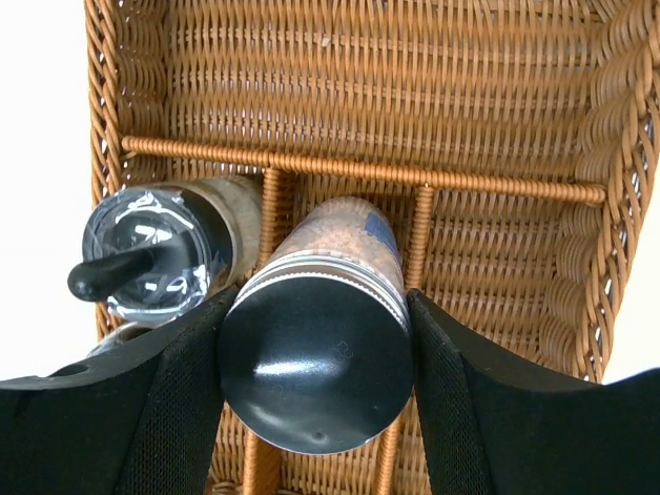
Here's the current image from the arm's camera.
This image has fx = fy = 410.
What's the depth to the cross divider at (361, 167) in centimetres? It's about 21.0 cm away.
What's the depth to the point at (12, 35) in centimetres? It's about 29.0 cm away.
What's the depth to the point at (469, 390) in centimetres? It's about 7.6 cm away.
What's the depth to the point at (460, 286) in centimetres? It's about 26.8 cm away.
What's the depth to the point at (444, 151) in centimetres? It's about 25.2 cm away.
